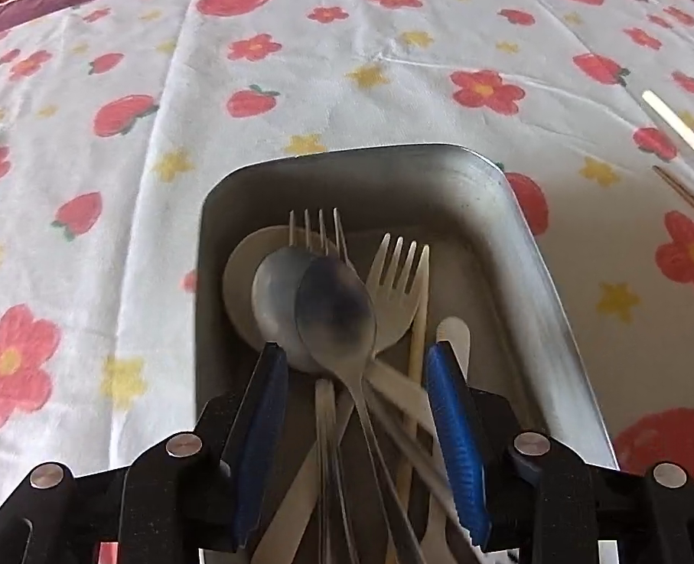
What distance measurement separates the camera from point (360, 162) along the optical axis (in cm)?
19.3

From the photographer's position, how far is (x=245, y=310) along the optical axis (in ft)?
0.581

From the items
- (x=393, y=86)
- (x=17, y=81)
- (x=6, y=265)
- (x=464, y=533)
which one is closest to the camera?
(x=464, y=533)

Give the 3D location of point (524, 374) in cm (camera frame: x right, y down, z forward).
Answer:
(7.4, 4.0, 18.7)

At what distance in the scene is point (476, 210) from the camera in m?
0.204

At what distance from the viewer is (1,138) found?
302 mm

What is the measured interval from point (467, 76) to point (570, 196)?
127mm

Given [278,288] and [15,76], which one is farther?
[15,76]

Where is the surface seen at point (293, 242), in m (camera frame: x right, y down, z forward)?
(-0.022, -0.016, 0.191)

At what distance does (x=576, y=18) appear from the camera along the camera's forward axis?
378 millimetres

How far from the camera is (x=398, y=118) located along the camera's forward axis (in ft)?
0.938

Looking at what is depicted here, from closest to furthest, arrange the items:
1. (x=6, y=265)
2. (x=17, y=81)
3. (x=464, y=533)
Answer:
(x=464, y=533) → (x=6, y=265) → (x=17, y=81)

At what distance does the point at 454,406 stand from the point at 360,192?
125mm

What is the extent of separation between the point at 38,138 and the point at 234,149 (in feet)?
0.572

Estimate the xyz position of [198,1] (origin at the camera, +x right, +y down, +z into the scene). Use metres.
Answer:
(-0.158, -0.288, 0.410)

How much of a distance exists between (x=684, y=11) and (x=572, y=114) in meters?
0.394

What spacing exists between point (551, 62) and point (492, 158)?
0.145 metres

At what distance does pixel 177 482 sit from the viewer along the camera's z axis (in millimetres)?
71

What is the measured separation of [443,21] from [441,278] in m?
0.274

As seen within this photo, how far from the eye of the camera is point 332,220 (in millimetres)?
206

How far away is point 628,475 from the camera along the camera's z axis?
0.072 m

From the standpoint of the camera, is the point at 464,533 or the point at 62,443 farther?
the point at 62,443
